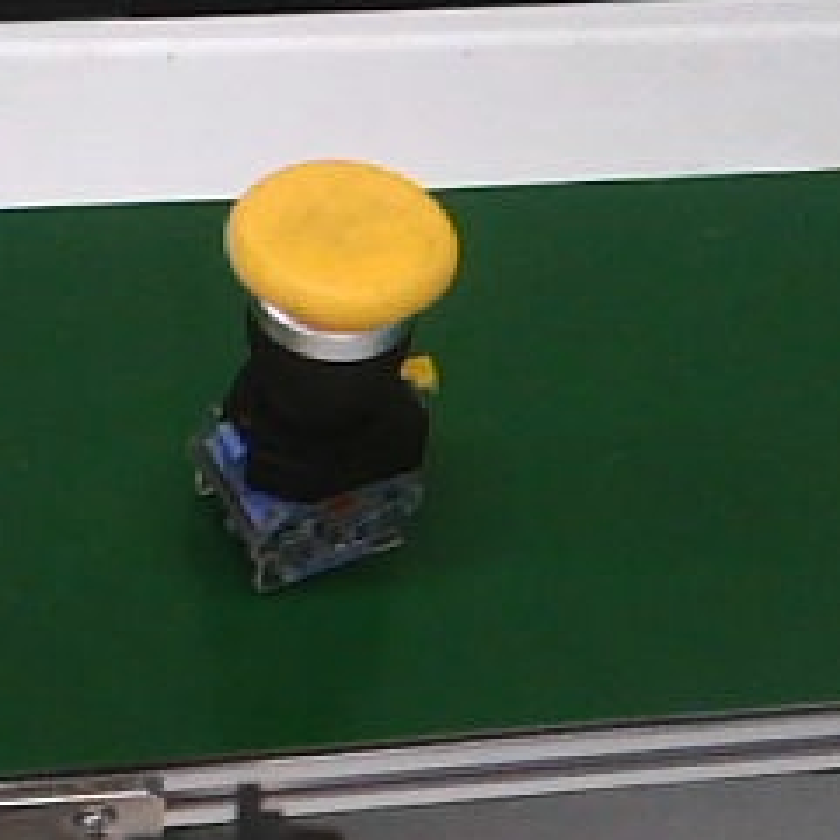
Can I get the width of the yellow button at (343, 245) (m)? Just the number. 0.037
How far is the yellow button at (343, 245) from where the picture was taken (m)? Just the number. 0.271
